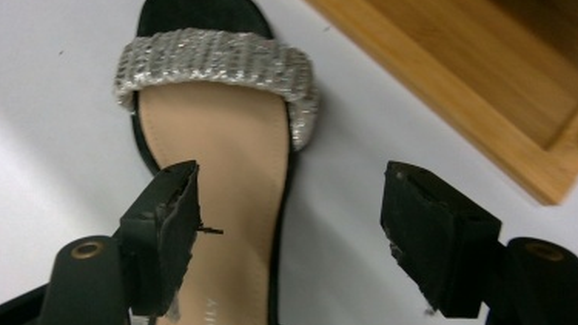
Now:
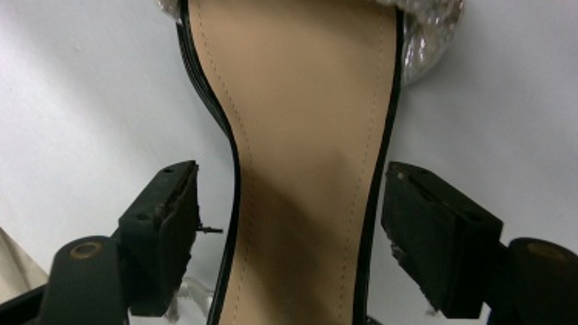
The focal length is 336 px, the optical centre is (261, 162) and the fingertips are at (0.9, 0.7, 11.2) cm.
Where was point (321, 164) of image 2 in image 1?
[237, 203]
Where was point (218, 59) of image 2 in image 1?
[160, 137]
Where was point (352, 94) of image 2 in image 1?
[258, 155]
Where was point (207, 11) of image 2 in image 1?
[153, 105]
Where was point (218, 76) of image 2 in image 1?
[160, 149]
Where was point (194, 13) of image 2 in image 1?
[144, 106]
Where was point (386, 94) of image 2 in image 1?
[282, 154]
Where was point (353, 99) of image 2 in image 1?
[259, 159]
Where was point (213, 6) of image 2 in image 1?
[157, 101]
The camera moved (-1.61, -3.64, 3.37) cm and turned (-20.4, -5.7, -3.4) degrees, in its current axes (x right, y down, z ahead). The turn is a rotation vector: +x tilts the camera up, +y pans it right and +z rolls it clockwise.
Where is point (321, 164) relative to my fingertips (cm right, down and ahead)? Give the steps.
In image 1: (237, 203)
Lens distortion: small
Corrected for the turn = (237, 203) rotated by (20.4, 5.7, 3.4) degrees = (272, 81)
Shift in y = 81 - 164 = -83 px
Pixels from centre = 81 - 162 = -81 px
Depth = (focal length × move down - pixels from centre × move ahead) / shift = (336 × (-3.64) - (-81) × 3.37) / (-83) = (-1223.04 - (-272.97)) / (-83) = -950.07 / (-83) = 11.4 cm
Right of the camera = (x - centre x) × depth / focal length = (321 - 261) × 11.4 / 336 = 2.0 cm
Down from the camera = (y - centre y) × depth / focal length = (164 - 162) × 11.4 / 336 = 0.1 cm
Offset = (right, down, depth) - fingertips = (2.0, 0.1, 11.4) - (0.9, 0.7, 11.2) = (1.1, -0.6, 0.2) cm
Is that point where the fingertips would close? yes
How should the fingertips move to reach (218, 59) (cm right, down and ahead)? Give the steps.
In image 1: (160, 137)
Lens distortion: small
Corrected for the turn = (160, 137) rotated by (20.4, 5.7, 3.4) degrees = (193, 4)
Shift in y = 4 - 59 = -55 px
Pixels from centre = 4 - 162 = -158 px
Depth = (focal length × move down - pixels from centre × move ahead) / shift = (336 × (-3.64) - (-158) × 3.37) / (-55) = (-1223.04 - (-532.46)) / (-55) = -690.58 / (-55) = 12.6 cm
Right of the camera = (x - centre x) × depth / focal length = (218 - 261) × 12.6 / 336 = -1.6 cm
Down from the camera = (y - centre y) × depth / focal length = (59 - 162) × 12.6 / 336 = -3.9 cm
Offset = (right, down, depth) - fingertips = (-1.6, -3.9, 12.6) - (0.9, 0.7, 11.2) = (-2.5, -4.6, 1.4) cm
Is that point where the fingertips would close? no
